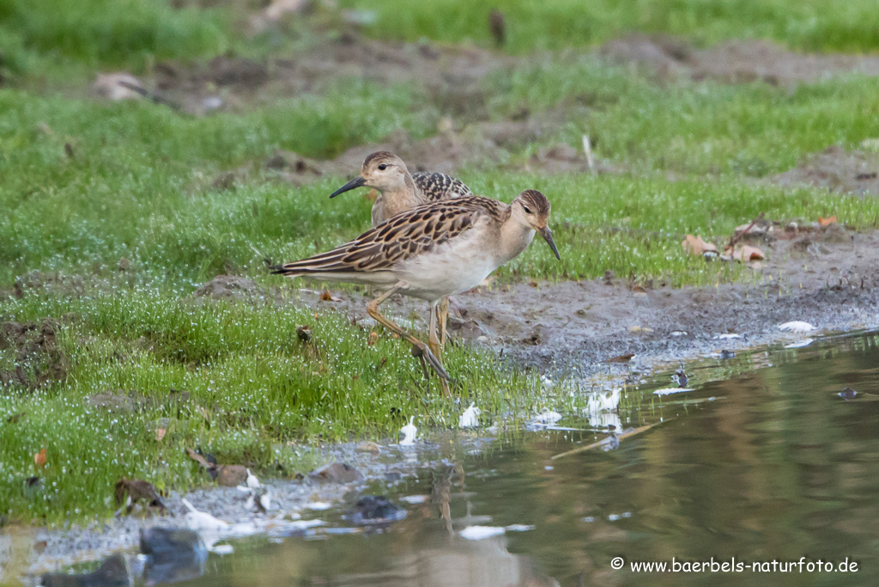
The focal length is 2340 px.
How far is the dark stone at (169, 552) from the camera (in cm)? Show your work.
Endpoints: (141, 552), (207, 552)
Physical span ≈ 31.6 cm
Span in pixels = 207 - 141 = 66 px
Distance = focal length * physical span / span in pixels = 2340 * 31.6 / 66 = 1120.4 cm
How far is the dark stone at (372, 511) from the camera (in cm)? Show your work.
Endpoints: (346, 514), (406, 514)
Physical span ≈ 30.9 cm
Span in pixels = 406 - 346 = 60 px
Distance = focal length * physical span / span in pixels = 2340 * 30.9 / 60 = 1205.1 cm
